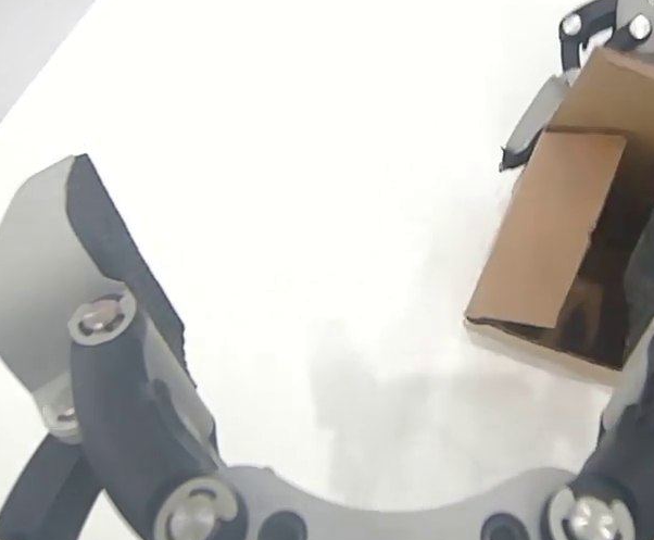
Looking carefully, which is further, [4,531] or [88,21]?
[88,21]

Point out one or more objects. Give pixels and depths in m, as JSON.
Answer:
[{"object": "carton", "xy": [546, 241], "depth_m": 0.169}]

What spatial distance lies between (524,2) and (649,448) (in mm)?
324

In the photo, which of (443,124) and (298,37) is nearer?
(443,124)

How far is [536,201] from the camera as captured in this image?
174 mm

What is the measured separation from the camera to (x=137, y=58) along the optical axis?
341mm

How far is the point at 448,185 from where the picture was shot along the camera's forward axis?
27.9 centimetres

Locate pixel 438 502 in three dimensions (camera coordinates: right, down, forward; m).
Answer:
(0.048, 0.099, 0.237)

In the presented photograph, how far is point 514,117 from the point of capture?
28.5cm

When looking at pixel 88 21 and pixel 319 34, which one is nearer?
pixel 319 34

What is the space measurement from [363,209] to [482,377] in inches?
4.13

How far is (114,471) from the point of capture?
7.6 cm

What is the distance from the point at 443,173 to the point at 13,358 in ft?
0.758

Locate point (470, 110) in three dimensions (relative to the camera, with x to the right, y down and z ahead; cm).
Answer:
(8.4, -9.3, 29.1)

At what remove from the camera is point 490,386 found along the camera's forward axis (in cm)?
24.6

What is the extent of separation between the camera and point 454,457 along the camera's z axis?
0.241 meters

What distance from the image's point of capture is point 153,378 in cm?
8.6

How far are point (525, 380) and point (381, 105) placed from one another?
0.171 m
